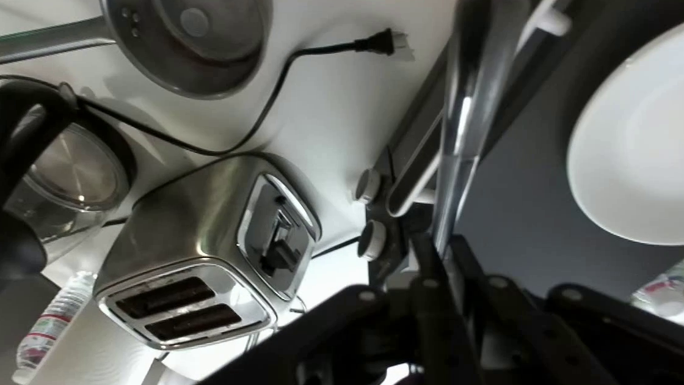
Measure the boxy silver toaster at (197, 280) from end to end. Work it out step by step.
Physical size ≈ 29.2 cm
Opposite edges: (158, 349), (267, 161)
Apparent size = √((267 − 158)² + (349 − 161)²) = 217 px
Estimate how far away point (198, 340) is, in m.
0.585
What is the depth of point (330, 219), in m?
0.684
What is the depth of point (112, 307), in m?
0.558
